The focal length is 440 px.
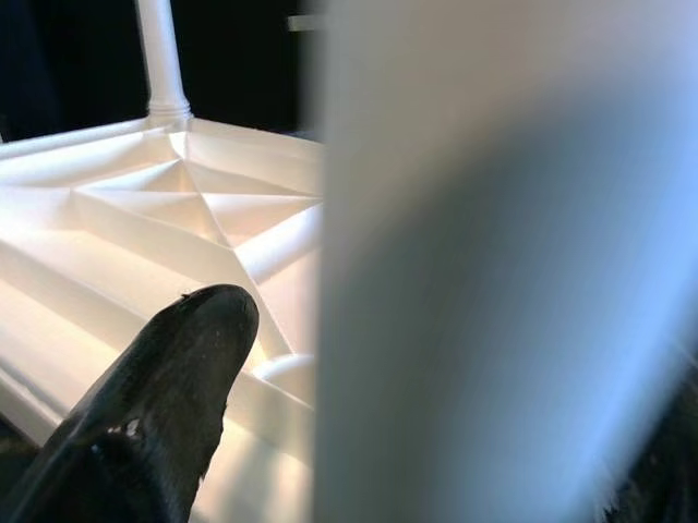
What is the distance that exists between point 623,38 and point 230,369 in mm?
90

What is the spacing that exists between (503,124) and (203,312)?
0.212ft

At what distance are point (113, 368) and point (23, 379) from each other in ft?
0.419

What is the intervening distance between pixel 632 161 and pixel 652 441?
0.043m

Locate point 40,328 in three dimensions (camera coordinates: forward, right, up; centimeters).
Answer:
(18.2, -12.8, -3.0)

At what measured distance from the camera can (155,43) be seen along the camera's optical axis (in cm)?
46.6

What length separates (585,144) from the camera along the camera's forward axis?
0.075m

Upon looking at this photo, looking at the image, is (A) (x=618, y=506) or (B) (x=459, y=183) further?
(B) (x=459, y=183)

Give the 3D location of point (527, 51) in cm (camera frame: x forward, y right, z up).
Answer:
(8.1, 3.3, 3.8)

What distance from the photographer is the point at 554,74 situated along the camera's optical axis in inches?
3.09

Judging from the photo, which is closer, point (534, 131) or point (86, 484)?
point (86, 484)

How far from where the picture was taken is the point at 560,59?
7.8 centimetres

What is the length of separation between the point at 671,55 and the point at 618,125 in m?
0.014

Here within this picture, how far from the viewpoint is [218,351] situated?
78mm

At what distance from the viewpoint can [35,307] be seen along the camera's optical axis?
7.62 inches

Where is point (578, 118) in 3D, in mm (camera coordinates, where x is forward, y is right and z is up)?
(76, 40, 24)

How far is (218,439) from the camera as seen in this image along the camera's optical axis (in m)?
0.075

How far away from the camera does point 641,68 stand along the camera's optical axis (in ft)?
0.240

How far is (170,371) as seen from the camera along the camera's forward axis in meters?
0.063

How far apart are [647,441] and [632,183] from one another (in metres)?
0.040
